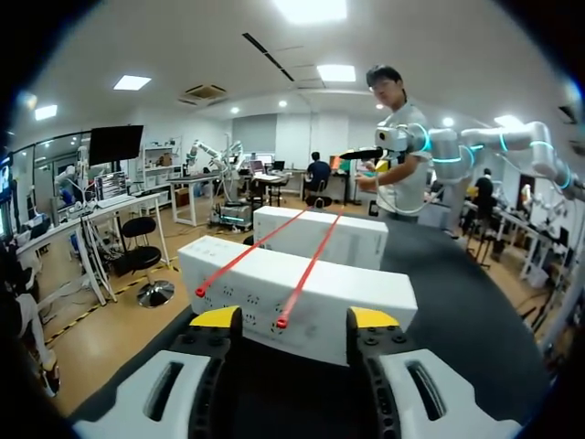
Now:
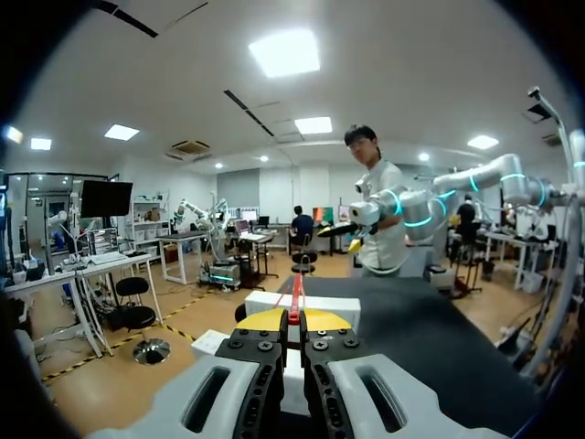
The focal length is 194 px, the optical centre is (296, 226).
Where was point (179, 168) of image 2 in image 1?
[193, 114]
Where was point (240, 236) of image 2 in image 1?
[254, 176]
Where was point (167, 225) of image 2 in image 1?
[179, 169]
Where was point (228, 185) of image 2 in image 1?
[243, 130]
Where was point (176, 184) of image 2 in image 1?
[190, 129]
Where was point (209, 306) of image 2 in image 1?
hidden
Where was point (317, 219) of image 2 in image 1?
[334, 167]
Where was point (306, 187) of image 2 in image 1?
[325, 135]
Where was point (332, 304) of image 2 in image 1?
[355, 222]
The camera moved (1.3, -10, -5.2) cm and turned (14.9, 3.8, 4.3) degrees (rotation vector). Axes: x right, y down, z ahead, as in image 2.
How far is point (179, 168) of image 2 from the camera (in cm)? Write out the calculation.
In image 1: (193, 114)
Lens distortion: too large to triangulate
Depth ≈ 466.6 cm
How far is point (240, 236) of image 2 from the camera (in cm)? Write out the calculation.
In image 1: (254, 176)
Lens distortion: small
With the camera's turn undone = (254, 176) rotated by (-14.9, -3.8, -4.3) degrees = (240, 231)
Shift in y = 231 - 236 = -5 px, too small to triangulate
Depth ≈ 254.7 cm
